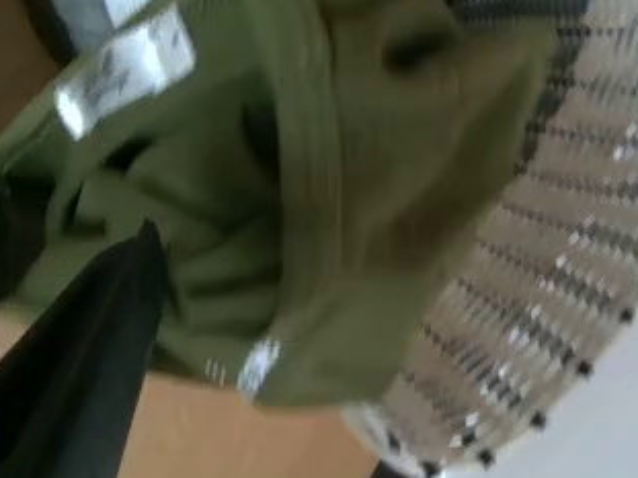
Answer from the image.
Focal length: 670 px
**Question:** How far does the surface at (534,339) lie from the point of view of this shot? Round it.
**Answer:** 35 cm

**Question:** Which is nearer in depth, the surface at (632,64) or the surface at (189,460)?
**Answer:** The surface at (632,64)

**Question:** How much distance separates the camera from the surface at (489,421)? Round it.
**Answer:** 33 cm

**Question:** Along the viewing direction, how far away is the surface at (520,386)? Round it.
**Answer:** 34 cm

